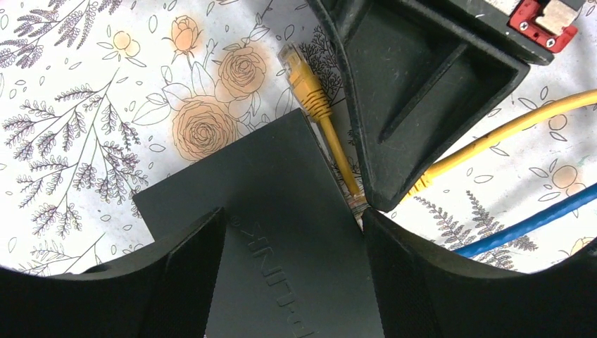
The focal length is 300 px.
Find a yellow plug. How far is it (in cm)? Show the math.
Position in the image: (310, 94)
Opposite edges: (287, 44), (355, 196)
Span in pixels = sqrt((355 - 287)**2 + (196 - 44)**2) = 167 px
Real span ~ 9.1 cm
Distance from the camera = focal length * real span / span in pixels = 300 * 9.1 / 167 = 16.3 cm
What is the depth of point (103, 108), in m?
0.180
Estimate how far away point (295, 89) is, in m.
0.163
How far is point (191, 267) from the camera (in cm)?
9.9
